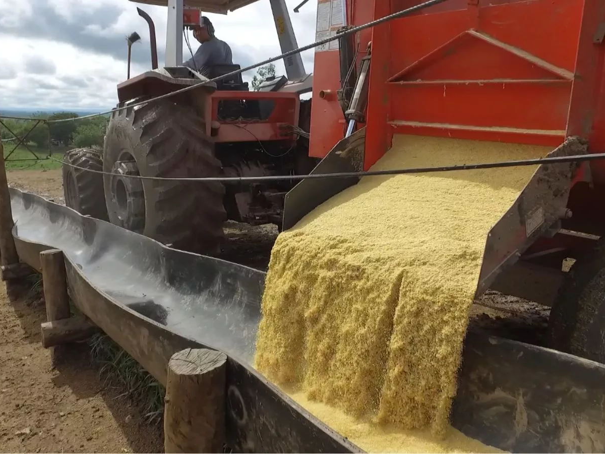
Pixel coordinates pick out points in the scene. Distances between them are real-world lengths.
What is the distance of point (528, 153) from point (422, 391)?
4.01 ft

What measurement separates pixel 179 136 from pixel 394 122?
5.73 ft

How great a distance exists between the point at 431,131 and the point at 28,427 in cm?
259

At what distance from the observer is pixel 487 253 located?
181cm

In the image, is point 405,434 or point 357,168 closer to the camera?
point 405,434

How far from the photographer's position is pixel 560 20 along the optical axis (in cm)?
217

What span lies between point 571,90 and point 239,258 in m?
3.70

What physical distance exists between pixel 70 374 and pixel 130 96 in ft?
8.80

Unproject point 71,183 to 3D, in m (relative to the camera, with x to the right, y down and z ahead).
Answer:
(-2.73, -0.51, 6.20)

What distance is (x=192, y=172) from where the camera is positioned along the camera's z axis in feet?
12.9

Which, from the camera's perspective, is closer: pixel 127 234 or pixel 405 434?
pixel 405 434

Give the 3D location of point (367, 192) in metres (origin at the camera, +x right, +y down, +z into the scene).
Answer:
(0.35, -0.18, 2.73)

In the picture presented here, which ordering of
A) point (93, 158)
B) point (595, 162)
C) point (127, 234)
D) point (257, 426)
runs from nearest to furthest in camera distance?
1. point (257, 426)
2. point (595, 162)
3. point (127, 234)
4. point (93, 158)

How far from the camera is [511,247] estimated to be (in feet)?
6.30

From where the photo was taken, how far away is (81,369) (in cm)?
331

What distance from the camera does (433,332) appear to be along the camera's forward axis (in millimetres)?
1797

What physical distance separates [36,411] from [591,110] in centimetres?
307

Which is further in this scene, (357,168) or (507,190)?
(357,168)

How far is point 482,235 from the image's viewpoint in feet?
6.70

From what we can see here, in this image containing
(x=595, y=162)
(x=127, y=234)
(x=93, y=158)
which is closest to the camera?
(x=595, y=162)

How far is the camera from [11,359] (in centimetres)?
342

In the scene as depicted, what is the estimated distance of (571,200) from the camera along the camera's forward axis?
2.55 m

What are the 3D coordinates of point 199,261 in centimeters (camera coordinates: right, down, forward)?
(-67, 22, 339)
